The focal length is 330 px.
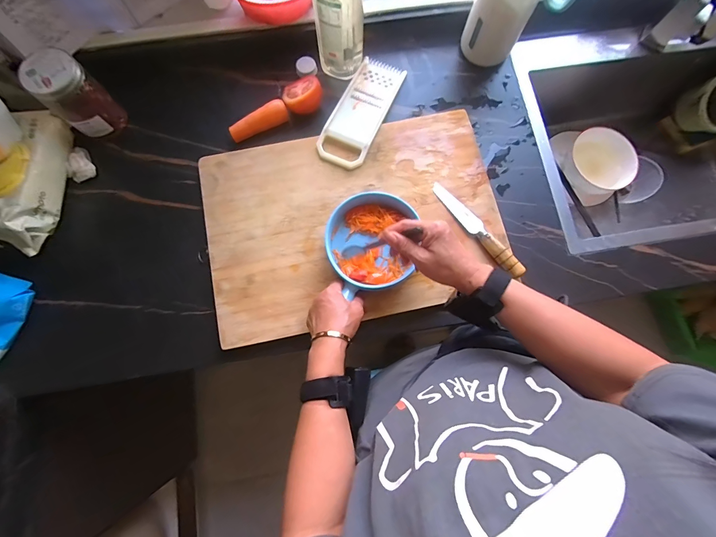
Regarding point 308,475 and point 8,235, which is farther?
point 8,235

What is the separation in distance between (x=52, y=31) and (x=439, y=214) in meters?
0.71

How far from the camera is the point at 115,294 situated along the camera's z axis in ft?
1.80

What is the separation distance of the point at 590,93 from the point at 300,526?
3.296 ft

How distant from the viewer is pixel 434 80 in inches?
25.80

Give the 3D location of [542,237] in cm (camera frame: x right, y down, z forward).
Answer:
(32.5, -5.4, 57.4)

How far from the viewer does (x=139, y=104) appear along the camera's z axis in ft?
1.96

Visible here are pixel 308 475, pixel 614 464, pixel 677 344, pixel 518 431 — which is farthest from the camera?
pixel 677 344

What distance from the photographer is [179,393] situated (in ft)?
3.34

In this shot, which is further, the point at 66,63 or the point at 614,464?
the point at 66,63

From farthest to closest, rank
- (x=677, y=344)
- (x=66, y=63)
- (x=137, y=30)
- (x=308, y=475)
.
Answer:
(x=677, y=344) > (x=137, y=30) > (x=66, y=63) > (x=308, y=475)

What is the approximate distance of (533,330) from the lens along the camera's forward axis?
37.3 centimetres

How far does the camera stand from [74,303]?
0.54 meters

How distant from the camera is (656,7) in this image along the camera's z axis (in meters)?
0.64

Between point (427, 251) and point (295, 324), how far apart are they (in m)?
0.25

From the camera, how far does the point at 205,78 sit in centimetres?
60.2

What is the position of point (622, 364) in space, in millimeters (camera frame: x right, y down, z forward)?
(268, 97, 329)

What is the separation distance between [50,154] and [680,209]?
4.272 ft

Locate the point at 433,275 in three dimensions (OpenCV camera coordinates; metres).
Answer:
(0.094, 0.008, 0.403)

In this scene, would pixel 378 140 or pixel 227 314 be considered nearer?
pixel 227 314

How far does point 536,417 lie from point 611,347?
0.14 meters

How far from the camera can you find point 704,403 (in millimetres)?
249

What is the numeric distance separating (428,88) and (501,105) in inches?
5.77
